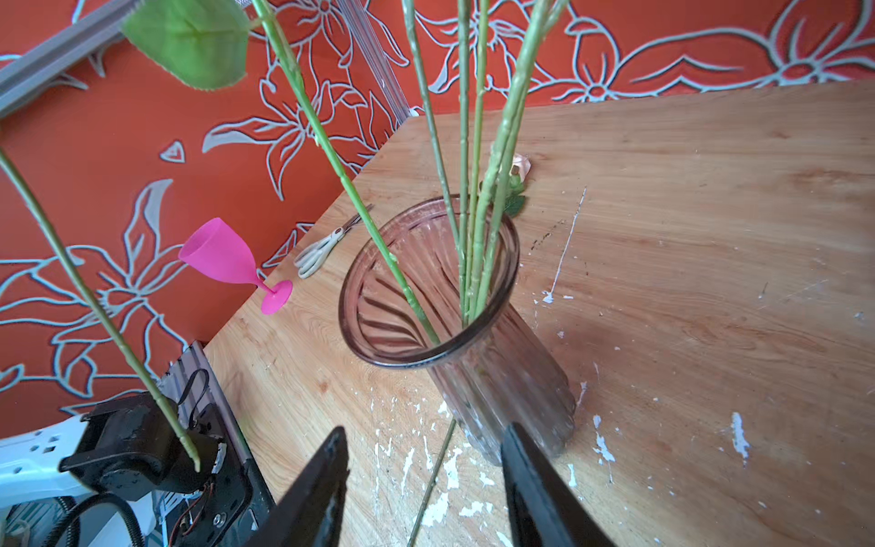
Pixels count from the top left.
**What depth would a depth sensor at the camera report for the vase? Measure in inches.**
about 7.1 inches

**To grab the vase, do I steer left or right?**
right

